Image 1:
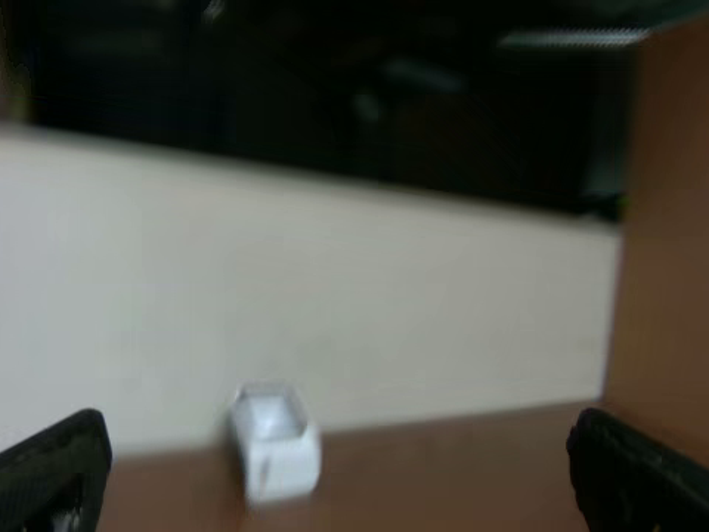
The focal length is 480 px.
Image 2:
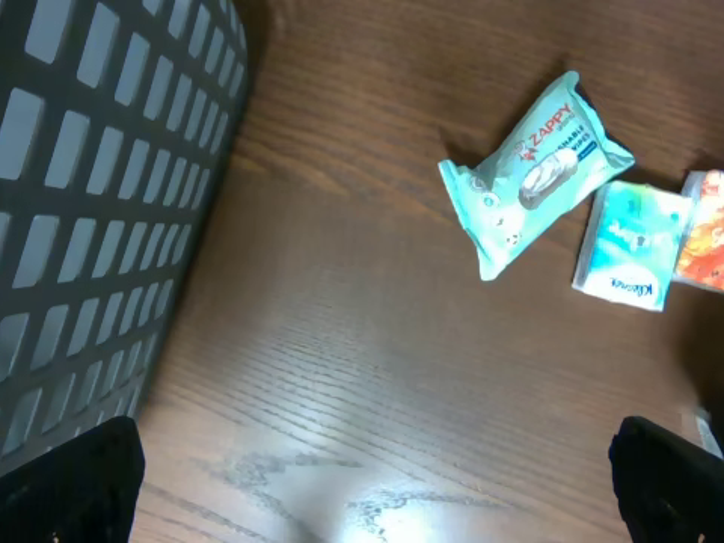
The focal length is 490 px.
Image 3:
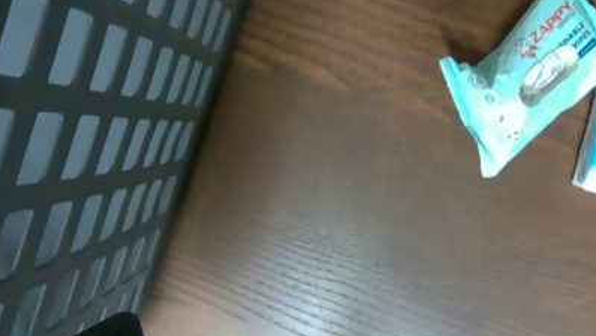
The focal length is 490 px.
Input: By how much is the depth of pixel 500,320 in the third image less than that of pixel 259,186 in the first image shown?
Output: 12.2 inches
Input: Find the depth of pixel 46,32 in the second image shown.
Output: 5.5 inches
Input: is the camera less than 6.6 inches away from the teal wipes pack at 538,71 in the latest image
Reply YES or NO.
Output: NO
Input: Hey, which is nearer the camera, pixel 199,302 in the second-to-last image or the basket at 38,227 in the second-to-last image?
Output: the basket at 38,227 in the second-to-last image
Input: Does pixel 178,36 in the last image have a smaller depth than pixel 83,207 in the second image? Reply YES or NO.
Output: NO
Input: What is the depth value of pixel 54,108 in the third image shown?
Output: 7.1 inches
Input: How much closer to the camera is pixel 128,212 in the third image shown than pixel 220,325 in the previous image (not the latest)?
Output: 3.2 inches
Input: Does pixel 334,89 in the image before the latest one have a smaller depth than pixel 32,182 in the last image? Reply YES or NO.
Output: NO
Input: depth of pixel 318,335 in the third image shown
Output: 14.0 inches
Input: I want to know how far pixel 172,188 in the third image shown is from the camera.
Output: 13.2 inches
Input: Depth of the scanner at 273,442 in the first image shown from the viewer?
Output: 21.0 inches
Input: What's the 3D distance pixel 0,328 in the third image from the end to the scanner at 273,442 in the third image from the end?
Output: 12.8 inches
